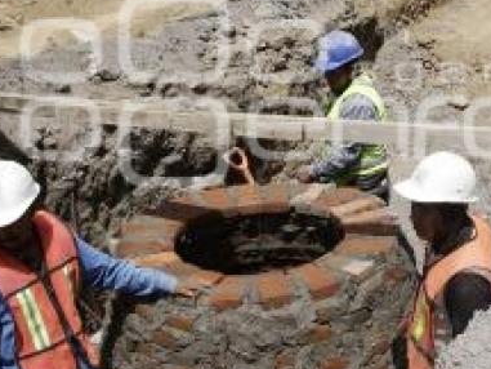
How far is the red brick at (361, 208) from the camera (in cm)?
469.5
